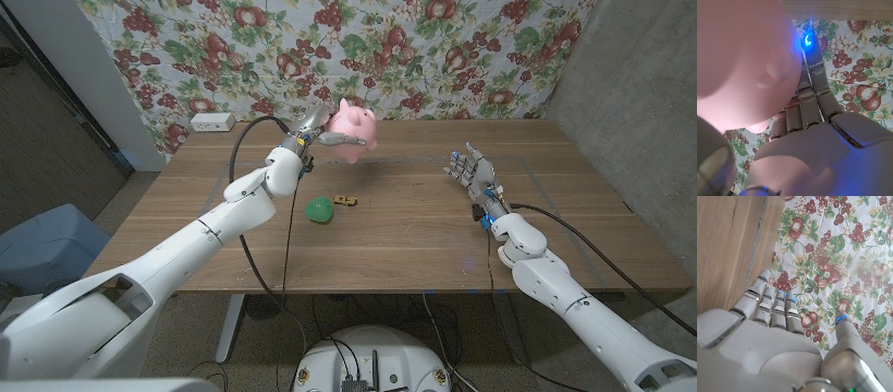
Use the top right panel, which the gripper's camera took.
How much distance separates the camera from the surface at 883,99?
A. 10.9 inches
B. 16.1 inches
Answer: B
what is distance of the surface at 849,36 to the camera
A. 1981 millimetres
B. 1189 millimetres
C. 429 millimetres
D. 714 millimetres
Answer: C
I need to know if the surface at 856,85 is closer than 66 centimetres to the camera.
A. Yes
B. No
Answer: A
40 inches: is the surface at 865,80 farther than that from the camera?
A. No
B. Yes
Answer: A
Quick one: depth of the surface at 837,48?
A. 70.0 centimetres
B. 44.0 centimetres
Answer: B
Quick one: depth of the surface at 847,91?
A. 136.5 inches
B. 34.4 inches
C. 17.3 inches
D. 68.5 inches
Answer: C
